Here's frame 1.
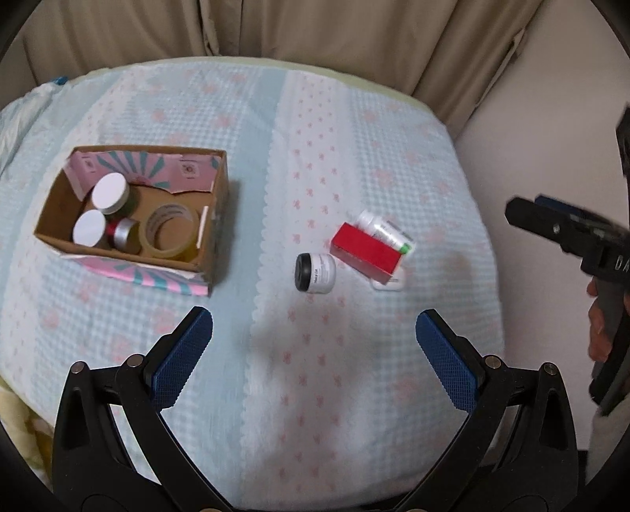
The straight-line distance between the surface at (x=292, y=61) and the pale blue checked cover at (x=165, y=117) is 0.457 m.
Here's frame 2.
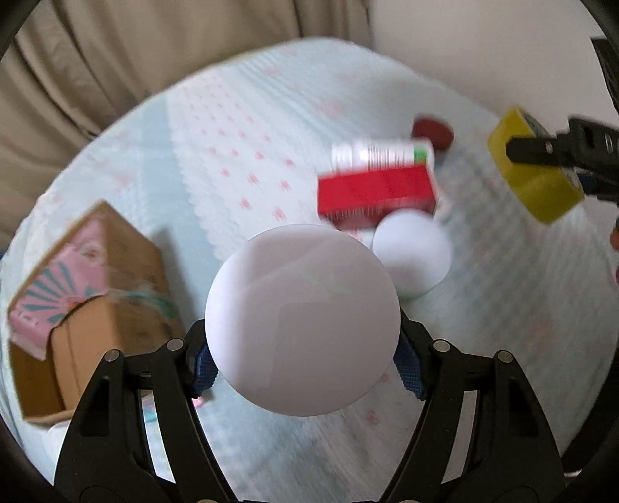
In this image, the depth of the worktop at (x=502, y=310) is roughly 0.163 m.
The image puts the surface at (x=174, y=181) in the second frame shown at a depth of 0.282 m.
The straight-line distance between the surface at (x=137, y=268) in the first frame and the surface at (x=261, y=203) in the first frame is 0.218 m.
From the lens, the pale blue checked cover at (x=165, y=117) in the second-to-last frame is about 0.416 m away.
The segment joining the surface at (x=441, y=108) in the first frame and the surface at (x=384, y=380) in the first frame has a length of 0.920 m.
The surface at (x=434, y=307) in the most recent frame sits 0.178 m from the camera.
